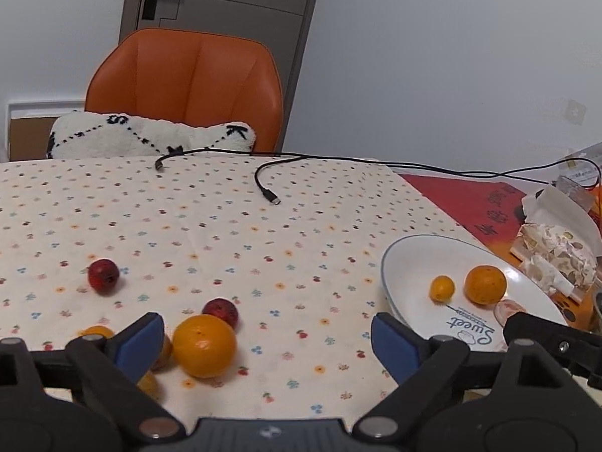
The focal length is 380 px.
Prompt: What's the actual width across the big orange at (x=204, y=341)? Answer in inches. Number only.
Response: 1.5

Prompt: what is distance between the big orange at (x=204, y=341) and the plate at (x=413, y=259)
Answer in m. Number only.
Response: 0.222

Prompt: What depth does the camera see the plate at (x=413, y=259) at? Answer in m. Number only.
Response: 0.338

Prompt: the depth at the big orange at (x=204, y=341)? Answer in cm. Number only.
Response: 20.3

